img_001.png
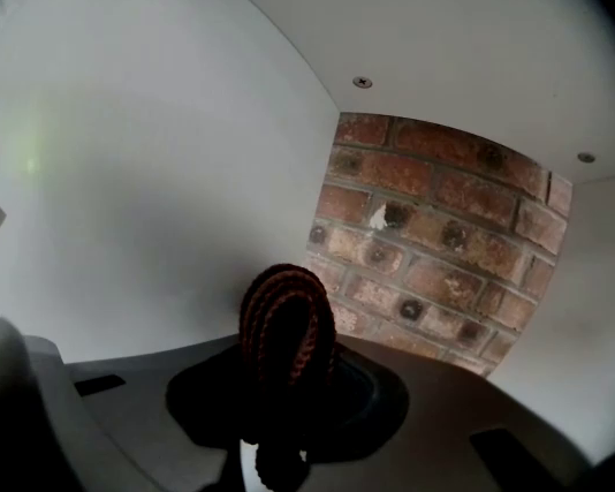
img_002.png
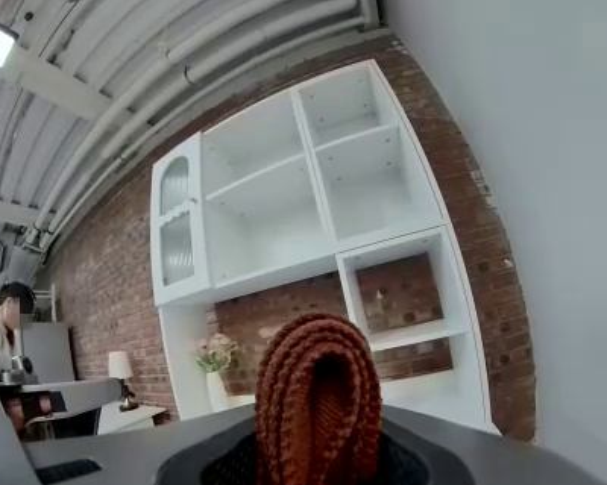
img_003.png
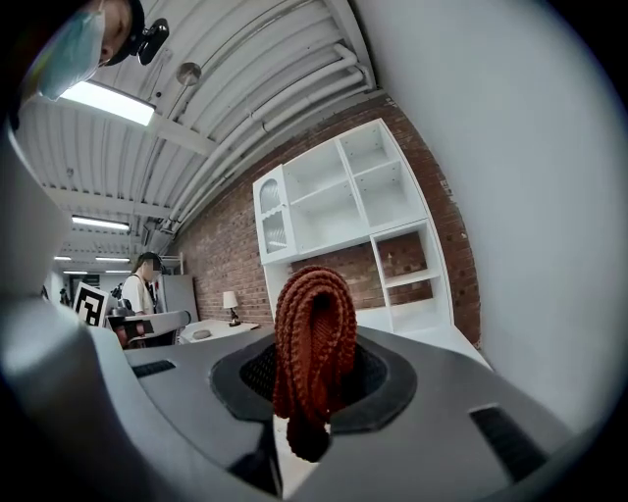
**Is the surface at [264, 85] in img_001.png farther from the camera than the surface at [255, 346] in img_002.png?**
no

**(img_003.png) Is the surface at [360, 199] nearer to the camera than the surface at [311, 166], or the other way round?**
surface at [360, 199]

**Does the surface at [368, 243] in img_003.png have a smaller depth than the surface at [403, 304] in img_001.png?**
no

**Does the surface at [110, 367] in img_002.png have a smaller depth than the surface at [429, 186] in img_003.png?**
no

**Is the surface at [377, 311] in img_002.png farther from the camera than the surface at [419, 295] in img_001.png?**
yes

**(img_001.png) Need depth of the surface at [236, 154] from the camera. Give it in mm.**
80

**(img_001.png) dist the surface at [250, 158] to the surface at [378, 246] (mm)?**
210

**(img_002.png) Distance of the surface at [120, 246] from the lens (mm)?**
1521

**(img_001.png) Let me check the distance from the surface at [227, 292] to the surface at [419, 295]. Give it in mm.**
244

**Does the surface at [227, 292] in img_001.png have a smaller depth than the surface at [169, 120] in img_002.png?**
yes

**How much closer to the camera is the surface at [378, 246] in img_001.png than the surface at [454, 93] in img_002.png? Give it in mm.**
561

